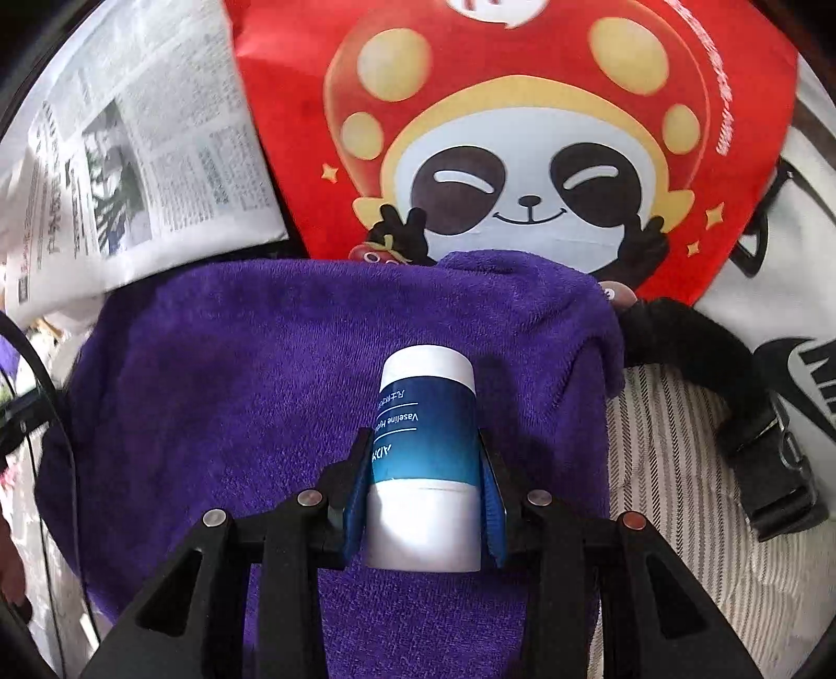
1. If a hand at the photo's centre reaches for the purple towel at (x=219, y=383), does it go right or left?
left
2. With the gripper at the image centre, which of its sides is more likely to bump the purple towel at (x=219, y=383), right or left?
left
